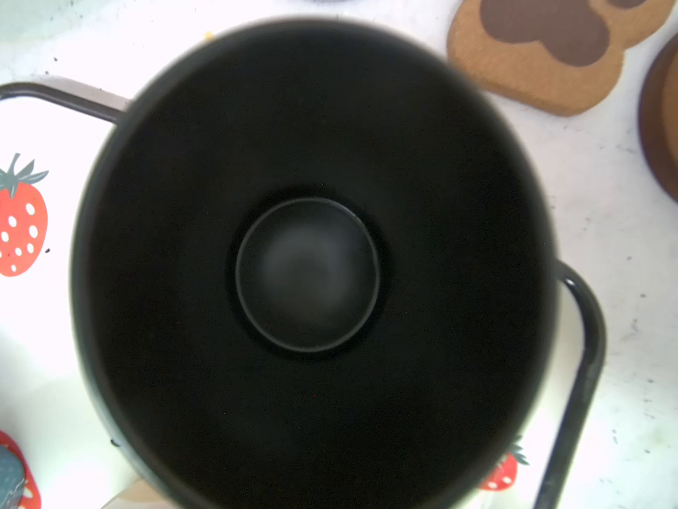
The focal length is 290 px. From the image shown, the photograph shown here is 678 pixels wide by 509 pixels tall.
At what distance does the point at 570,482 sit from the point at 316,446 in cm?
17.7

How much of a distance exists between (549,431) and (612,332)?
0.062m

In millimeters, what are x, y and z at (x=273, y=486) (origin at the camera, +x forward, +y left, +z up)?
(61, 15, -49)

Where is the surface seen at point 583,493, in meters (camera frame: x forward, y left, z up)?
(0.170, -0.135, -0.124)

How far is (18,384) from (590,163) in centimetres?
34.5

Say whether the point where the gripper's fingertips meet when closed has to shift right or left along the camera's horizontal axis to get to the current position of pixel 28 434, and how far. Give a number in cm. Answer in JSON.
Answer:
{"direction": "left", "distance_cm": 17.0}

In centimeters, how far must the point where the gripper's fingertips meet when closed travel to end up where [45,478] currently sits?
18.1

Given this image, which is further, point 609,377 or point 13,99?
point 609,377

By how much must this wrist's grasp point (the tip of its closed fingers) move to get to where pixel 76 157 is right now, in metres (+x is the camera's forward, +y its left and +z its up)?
(0.057, 0.137, 0.107)

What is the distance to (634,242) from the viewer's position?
0.177m

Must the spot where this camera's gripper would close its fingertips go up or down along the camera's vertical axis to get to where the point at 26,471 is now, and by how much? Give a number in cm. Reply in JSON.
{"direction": "down", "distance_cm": 6.4}

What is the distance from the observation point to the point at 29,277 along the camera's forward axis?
144 millimetres

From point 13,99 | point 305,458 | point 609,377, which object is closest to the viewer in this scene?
point 305,458

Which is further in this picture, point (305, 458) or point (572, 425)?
point (572, 425)

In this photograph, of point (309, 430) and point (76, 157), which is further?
point (76, 157)

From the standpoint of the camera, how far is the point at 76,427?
0.144 metres

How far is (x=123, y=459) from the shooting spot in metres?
0.146

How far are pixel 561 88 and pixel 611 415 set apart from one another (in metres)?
0.168

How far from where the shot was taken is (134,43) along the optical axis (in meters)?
0.158

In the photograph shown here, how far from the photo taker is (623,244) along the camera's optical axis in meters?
0.176

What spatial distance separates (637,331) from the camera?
175 millimetres

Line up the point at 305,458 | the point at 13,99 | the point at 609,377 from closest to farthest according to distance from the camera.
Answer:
1. the point at 305,458
2. the point at 13,99
3. the point at 609,377

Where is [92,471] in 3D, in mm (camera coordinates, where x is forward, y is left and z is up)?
(144, 144, -118)

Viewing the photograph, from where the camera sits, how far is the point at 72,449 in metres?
0.143

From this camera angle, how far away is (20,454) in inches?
5.53

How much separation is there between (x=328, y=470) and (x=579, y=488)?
0.184m

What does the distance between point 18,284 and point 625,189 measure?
345 mm
